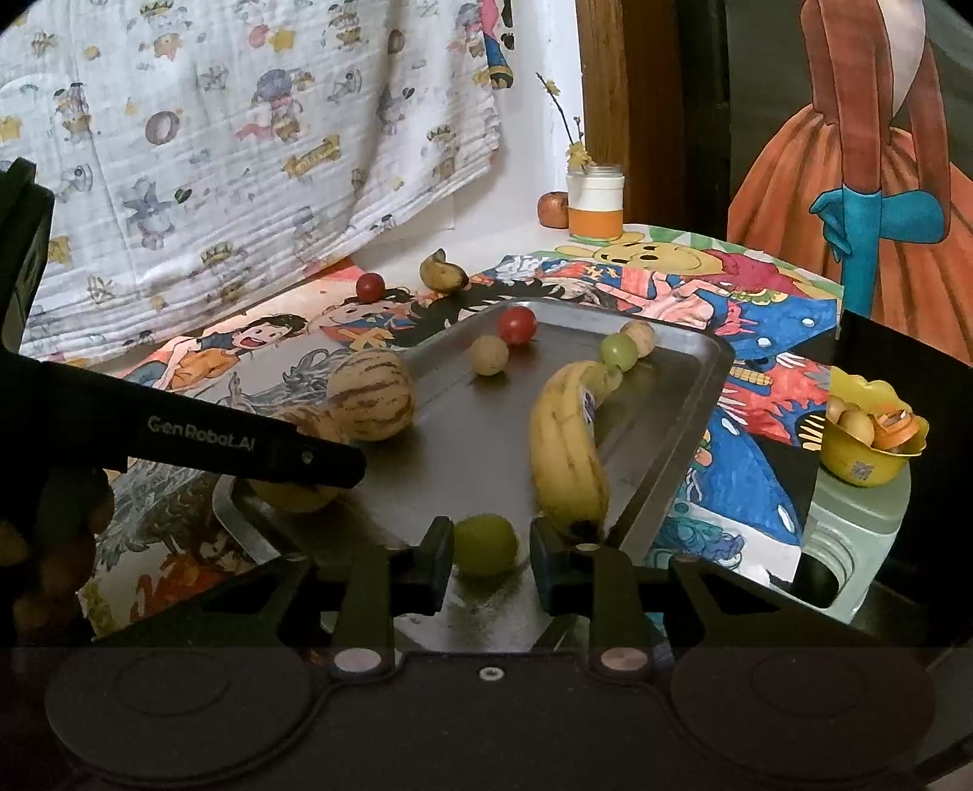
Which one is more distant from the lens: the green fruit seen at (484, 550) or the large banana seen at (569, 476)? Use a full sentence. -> Seen from the camera, of the green fruit seen at (484, 550) and the large banana seen at (569, 476) the further one is the large banana.
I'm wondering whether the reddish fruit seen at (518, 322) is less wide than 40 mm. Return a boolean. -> True
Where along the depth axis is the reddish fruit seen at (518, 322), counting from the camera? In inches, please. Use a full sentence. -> The reddish fruit seen at (518, 322) is at a depth of 12.9 in.
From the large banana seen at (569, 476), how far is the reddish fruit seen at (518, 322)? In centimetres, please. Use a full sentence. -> The 3D distance between the large banana seen at (569, 476) and the reddish fruit seen at (518, 322) comes to 17.9 cm.
